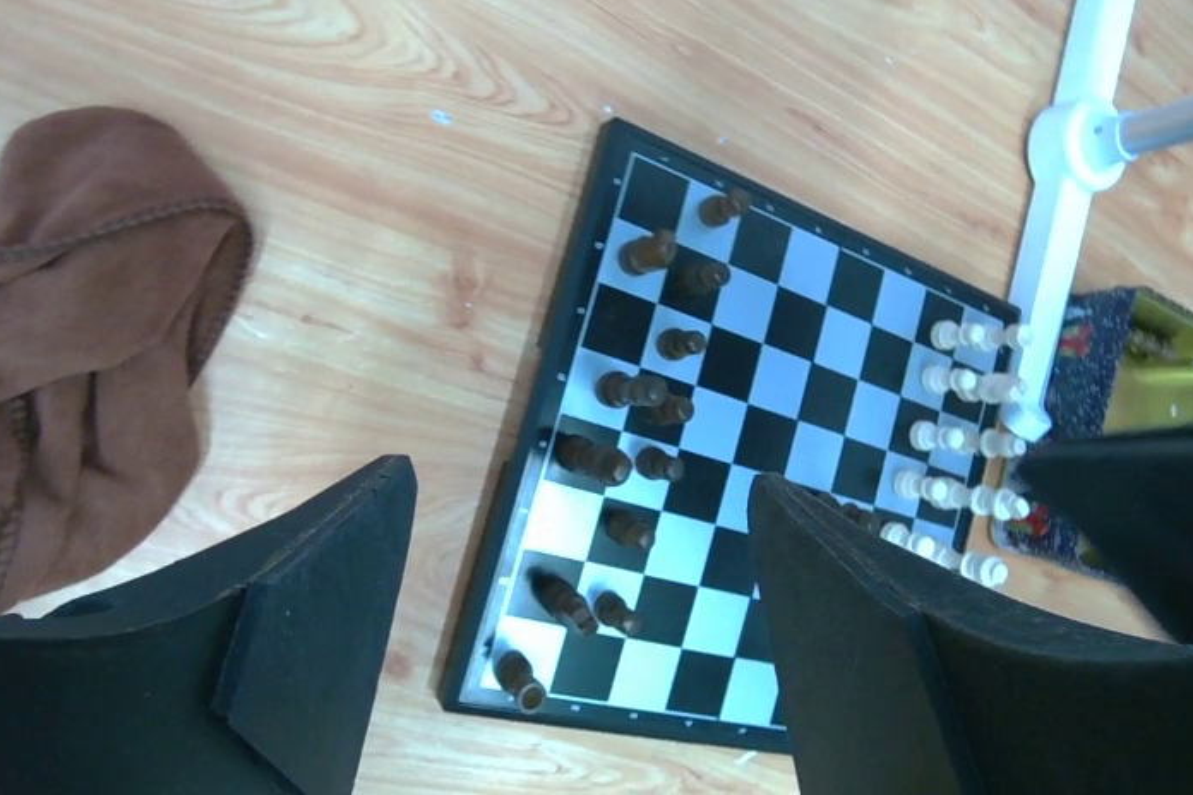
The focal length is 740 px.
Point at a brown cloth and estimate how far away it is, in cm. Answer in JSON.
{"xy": [41, 293], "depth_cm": 24.0}
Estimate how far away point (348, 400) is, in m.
0.32
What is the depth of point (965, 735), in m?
0.07
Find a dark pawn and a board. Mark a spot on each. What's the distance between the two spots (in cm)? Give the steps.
Dark pawn: at (521, 684), depth ≈ 30.8 cm
Board: at (808, 396), depth ≈ 38.8 cm
Offset across the image ≈ 18.7 cm
Depth offset = 38.8 − 30.8 = 8.0 cm
Total distance = √(offset across the image² + depth offset²) = √(18.7² + 8.0²) = 20.3 cm
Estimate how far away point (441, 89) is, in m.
0.33
